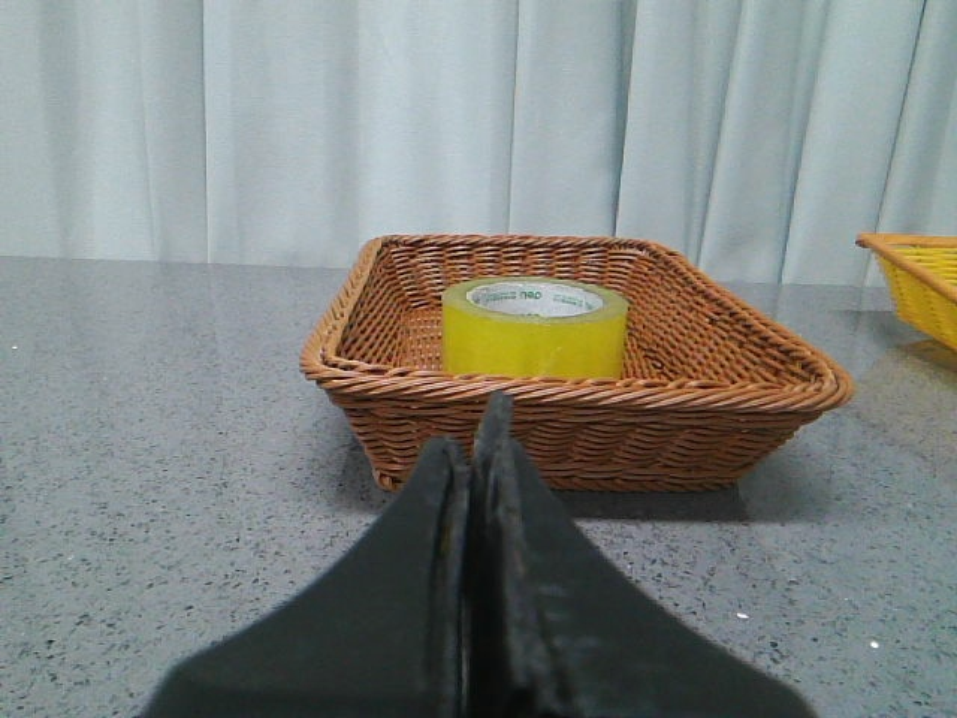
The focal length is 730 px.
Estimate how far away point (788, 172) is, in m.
0.79
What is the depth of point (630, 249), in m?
0.61
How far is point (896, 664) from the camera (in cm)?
24.7
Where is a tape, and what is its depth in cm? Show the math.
Pixel: (506, 325)
Edges: (443, 324), (624, 329)
Span in pixels = √((624 - 443)² + (329 - 324)²) = 181 px
Actual span ≈ 10.3 cm
Depth = focal length · actual span / span in pixels = 730 · 10.3 / 181 = 41.5 cm
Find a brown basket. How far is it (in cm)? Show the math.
Pixel: (622, 437)
Edges: (301, 361), (835, 364)
Span in pixels = √((835 - 301)² + (364 - 361)²) = 534 px
Actual span ≈ 24.2 cm
Depth = focal length · actual span / span in pixels = 730 · 24.2 / 534 = 33.1 cm
